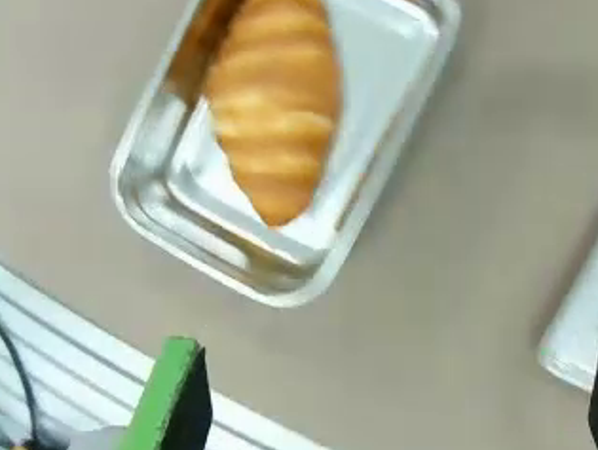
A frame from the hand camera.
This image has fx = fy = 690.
| estimated 3D distance, point (164, 373) to point (411, 375) | 0.294 m |
| point (304, 187) → point (164, 226) length | 0.082 m |
| Euclidean point (297, 342)–point (333, 261) | 0.092 m |
| camera-to-point (416, 376) distance | 0.399 m |
| nearer the camera, point (164, 226) or point (164, 373) | Point (164, 373) |
| camera-nearest of point (333, 261) and point (411, 375) | Point (333, 261) |
| estimated depth of point (304, 187) | 0.367 m |
